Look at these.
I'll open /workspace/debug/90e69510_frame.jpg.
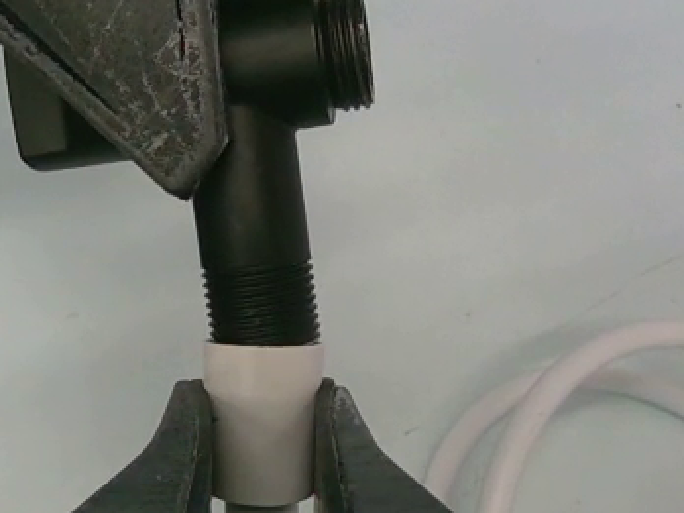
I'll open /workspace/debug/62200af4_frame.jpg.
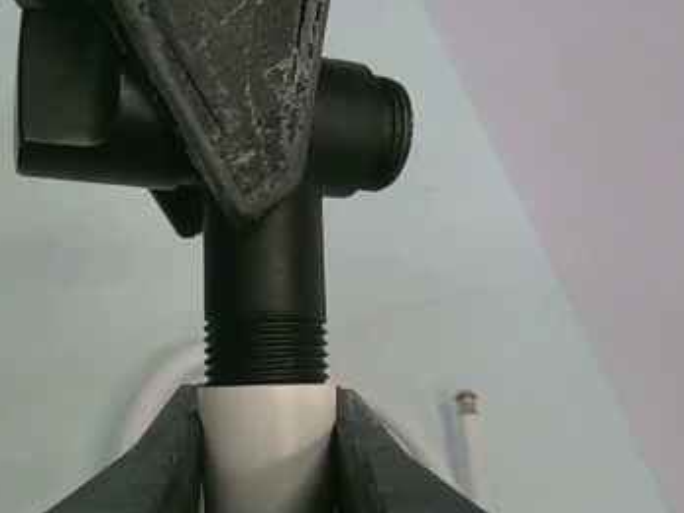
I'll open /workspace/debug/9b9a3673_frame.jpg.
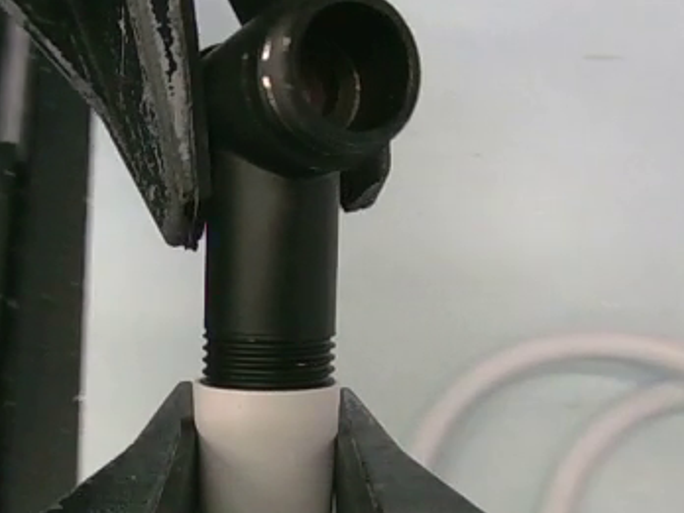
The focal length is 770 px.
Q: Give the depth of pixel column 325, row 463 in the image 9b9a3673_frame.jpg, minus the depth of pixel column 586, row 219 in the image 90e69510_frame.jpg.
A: -376 mm.
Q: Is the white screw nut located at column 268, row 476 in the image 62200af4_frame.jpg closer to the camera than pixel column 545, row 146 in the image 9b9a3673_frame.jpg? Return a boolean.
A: True
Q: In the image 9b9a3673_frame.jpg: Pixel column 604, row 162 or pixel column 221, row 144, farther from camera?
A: Pixel column 604, row 162.
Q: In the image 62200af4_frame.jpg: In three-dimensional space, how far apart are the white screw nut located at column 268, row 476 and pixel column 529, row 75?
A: 744 mm.
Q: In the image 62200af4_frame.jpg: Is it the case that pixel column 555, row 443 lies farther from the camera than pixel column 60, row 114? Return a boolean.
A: True
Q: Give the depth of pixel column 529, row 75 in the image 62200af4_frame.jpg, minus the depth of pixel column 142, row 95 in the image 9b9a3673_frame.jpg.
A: 684 mm.
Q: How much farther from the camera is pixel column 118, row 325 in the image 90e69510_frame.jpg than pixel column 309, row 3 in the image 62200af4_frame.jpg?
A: 258 mm.
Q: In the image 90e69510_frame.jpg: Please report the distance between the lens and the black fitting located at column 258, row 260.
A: 129 mm.
